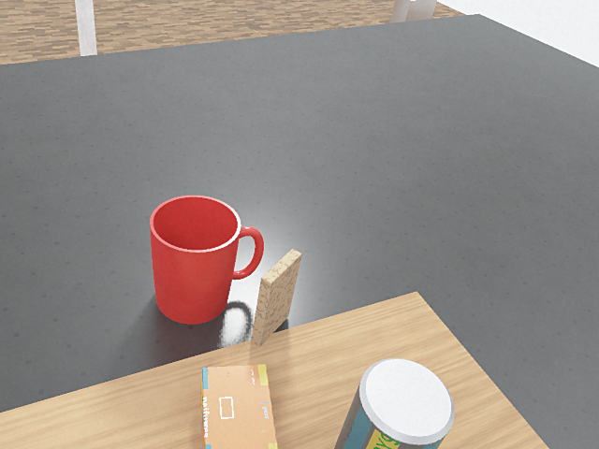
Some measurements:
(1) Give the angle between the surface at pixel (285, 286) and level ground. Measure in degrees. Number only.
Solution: 90
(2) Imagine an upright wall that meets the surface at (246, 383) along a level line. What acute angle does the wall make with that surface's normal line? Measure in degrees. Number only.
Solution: 0
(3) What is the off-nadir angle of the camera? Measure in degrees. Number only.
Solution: 52
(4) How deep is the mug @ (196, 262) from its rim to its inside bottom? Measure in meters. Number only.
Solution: 0.100
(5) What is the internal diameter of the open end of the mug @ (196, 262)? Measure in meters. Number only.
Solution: 0.082
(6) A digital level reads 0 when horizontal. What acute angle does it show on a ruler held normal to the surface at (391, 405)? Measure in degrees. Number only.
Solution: 90
